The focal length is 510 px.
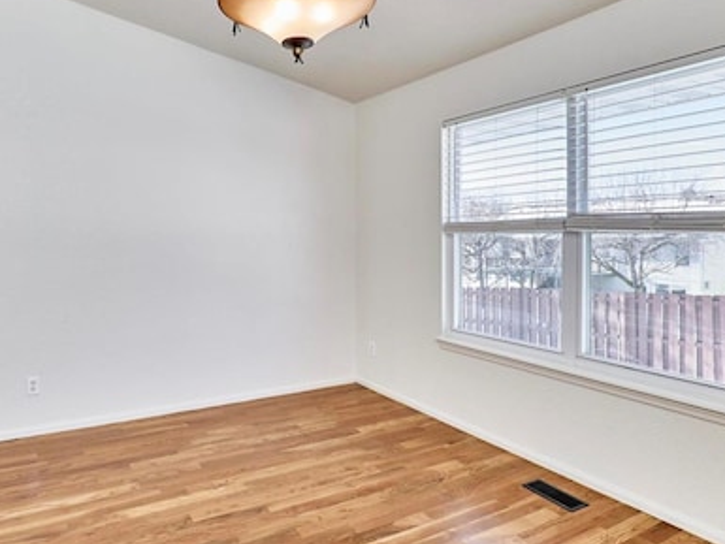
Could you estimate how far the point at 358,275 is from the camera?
4.61 m

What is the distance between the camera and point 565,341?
3088 millimetres

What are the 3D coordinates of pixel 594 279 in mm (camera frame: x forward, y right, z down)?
(2988, 1214, 27)

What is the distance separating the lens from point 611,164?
9.24ft

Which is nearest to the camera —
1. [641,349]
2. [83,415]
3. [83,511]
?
[83,511]

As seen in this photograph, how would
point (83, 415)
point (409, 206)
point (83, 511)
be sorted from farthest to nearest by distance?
point (409, 206) → point (83, 415) → point (83, 511)

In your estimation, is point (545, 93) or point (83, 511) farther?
point (545, 93)

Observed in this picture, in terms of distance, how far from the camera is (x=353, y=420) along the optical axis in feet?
12.3

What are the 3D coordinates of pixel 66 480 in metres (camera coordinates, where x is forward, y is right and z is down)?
(2.63, -1.59, 1.12)

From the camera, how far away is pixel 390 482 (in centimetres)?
287

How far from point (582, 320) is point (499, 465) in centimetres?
94

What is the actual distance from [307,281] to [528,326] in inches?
71.4

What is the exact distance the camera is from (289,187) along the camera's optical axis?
4.22 m

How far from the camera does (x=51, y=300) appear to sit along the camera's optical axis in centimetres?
317

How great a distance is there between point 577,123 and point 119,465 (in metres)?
3.18

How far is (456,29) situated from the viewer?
3016 mm

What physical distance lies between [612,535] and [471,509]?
22.8 inches

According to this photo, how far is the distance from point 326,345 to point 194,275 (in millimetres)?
1354

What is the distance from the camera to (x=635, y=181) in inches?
107

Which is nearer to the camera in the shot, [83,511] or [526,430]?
[83,511]

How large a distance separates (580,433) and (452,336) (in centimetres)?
104

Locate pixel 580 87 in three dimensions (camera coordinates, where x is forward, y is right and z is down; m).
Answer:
(2.86, 1.13, -0.99)

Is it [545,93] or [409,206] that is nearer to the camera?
[545,93]
